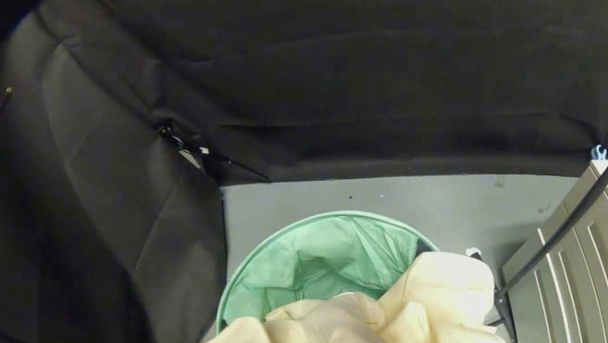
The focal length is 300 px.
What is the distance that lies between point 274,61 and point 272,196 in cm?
65.9

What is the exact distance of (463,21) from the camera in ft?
1.886

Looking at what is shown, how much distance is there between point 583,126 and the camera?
0.699 metres

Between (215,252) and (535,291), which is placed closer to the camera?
(535,291)

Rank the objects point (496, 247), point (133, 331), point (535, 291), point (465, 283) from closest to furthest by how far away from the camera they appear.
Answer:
point (465, 283), point (535, 291), point (133, 331), point (496, 247)

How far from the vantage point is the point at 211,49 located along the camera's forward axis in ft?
2.462

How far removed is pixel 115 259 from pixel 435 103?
1.118 metres

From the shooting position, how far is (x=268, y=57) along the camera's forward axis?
763 millimetres

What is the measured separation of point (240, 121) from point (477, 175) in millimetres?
923

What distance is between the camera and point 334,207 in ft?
3.675

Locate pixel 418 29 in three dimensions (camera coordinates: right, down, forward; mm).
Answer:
(251, -422, 625)

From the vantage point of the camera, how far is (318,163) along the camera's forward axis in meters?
1.089

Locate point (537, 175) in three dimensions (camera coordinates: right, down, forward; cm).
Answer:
(95.0, -3.7, 95.7)

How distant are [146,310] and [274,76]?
0.908m

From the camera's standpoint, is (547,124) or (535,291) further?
(547,124)

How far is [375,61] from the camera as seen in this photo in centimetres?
73.4

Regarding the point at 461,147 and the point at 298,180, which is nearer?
the point at 461,147

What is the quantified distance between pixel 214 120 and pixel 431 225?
0.861 meters

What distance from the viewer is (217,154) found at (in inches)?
43.30

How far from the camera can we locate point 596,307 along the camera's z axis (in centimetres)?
24.3

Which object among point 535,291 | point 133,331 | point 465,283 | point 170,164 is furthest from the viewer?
point 170,164

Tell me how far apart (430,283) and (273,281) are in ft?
0.940

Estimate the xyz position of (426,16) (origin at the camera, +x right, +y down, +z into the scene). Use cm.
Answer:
(25.7, -45.2, 59.0)
